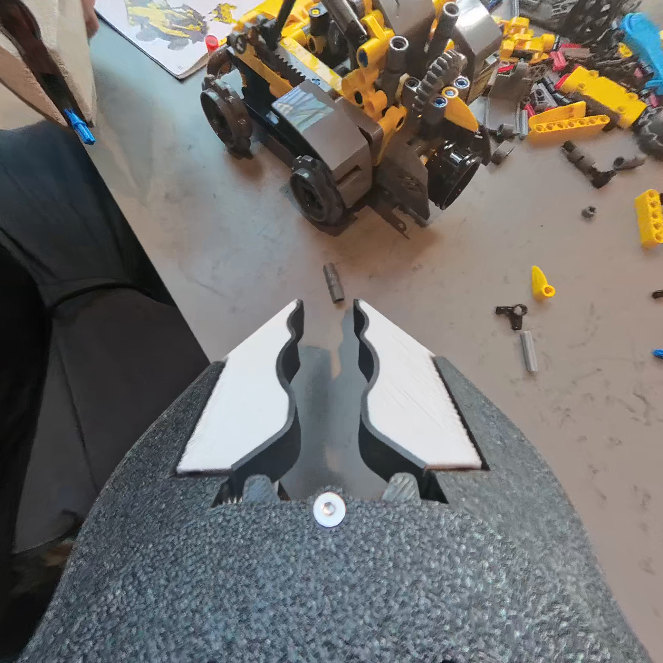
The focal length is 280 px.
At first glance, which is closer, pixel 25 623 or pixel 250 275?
pixel 250 275

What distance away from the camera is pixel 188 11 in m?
0.23

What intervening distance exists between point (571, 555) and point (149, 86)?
0.33 m

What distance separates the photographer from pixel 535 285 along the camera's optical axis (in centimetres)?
17.1

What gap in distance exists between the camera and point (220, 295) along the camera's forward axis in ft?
0.56

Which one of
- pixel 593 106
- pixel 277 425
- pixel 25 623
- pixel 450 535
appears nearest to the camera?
pixel 450 535

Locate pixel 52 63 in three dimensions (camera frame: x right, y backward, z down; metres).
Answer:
(-0.123, -0.123, -0.118)

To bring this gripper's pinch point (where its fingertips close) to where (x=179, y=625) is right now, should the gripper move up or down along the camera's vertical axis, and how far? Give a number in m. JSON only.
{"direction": "down", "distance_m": 0.055}

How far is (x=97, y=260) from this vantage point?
30.8cm

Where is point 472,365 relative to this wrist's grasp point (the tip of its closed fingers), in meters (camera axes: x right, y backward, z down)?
(0.082, -0.009, 0.034)

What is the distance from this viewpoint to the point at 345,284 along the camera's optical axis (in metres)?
0.17

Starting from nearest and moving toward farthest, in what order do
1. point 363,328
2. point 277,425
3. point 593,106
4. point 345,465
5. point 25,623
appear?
point 277,425 < point 363,328 < point 345,465 < point 593,106 < point 25,623

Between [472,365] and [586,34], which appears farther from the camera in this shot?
[586,34]

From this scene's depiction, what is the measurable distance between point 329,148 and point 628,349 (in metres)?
0.20

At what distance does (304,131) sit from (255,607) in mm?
155

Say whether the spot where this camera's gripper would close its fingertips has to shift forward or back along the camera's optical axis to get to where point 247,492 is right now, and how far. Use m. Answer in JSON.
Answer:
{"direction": "back", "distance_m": 0.096}

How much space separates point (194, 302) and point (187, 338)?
5.18 inches

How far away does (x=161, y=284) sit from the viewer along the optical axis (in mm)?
418

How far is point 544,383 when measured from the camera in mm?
160

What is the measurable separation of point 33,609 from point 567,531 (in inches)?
18.44

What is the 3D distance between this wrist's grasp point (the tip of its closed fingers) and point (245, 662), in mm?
130

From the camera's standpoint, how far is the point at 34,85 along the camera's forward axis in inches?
4.77

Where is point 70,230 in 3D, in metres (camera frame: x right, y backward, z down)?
(-0.286, -0.306, -0.111)

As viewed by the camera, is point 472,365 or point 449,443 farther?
point 472,365

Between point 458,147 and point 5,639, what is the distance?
0.57 m

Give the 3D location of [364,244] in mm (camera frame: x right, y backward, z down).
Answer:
(21, -181, -57)

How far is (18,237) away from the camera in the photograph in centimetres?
28.6
